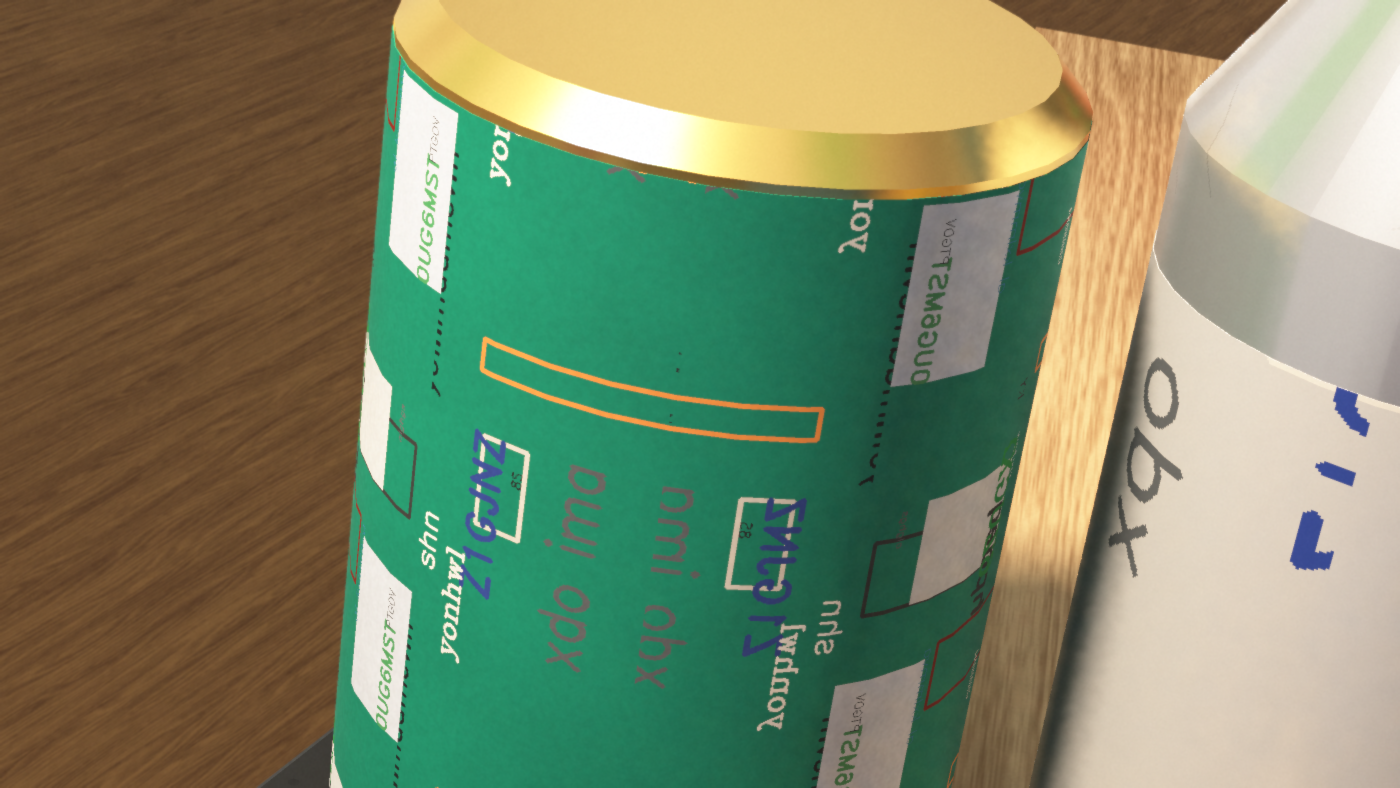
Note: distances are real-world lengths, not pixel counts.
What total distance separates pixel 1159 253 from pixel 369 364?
0.085 m

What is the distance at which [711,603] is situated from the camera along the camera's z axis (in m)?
0.253

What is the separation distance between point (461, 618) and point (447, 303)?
1.34 inches

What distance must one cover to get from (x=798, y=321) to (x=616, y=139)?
24 millimetres

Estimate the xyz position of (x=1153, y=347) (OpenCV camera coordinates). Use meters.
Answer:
(0.048, -0.005, 0.266)

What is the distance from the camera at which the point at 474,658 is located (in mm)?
263

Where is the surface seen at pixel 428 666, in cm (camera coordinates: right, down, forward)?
(-2.9, 2.9, 26.8)

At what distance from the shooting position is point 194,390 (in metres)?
2.164

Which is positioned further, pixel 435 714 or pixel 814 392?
pixel 435 714

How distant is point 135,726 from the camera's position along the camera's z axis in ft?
5.606

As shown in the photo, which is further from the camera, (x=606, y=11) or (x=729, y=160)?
(x=606, y=11)

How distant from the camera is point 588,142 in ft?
0.772

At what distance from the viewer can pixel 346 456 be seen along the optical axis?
2094 mm

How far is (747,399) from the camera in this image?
9.55 inches

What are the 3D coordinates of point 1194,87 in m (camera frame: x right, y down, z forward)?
(0.124, -0.077, 0.633)

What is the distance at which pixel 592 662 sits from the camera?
0.257 metres

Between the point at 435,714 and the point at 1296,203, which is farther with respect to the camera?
the point at 435,714

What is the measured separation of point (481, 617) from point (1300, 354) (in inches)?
3.41

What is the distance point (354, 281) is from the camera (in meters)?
2.412

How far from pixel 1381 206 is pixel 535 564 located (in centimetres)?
9.0
